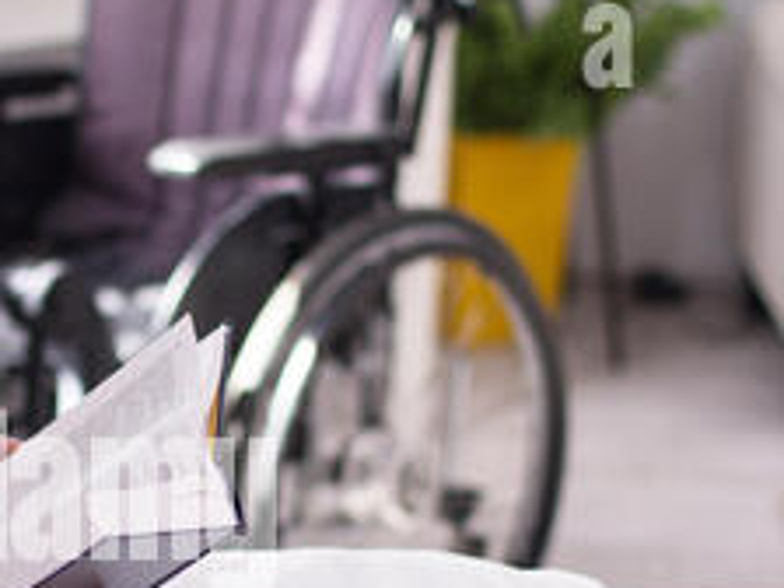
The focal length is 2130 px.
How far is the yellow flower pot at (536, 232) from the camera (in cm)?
346.3
